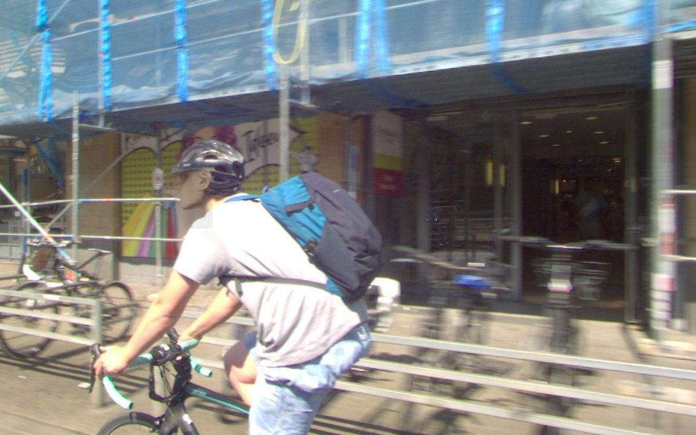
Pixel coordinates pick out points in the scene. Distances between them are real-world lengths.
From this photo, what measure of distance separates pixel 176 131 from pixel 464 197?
22.9ft

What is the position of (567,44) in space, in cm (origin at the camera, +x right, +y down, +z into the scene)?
(177, -136, 519)

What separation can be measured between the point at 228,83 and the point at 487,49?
273 centimetres

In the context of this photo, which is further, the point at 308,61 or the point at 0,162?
the point at 0,162

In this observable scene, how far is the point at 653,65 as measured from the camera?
214 inches

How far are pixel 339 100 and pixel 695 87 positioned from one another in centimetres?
359

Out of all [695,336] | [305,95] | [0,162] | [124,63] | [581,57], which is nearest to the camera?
[581,57]

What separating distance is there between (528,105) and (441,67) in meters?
3.30

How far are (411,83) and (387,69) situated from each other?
37 cm

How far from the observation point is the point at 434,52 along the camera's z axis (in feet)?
18.7

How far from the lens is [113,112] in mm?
7483

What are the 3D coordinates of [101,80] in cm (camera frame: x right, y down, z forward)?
(-322, -172, 742)

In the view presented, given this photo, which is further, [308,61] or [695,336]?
[695,336]

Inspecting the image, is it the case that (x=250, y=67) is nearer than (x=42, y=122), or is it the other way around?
(x=250, y=67)

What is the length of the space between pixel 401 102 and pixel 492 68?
134cm

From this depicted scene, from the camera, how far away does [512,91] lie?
6625 mm

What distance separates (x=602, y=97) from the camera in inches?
319

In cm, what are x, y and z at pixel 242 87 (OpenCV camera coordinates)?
(-117, -139, 653)

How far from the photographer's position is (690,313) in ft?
22.3

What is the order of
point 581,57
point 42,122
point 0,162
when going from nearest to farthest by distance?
point 581,57 < point 42,122 < point 0,162

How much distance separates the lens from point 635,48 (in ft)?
16.6

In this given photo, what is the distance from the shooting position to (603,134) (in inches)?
602

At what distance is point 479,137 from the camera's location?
41.3 feet
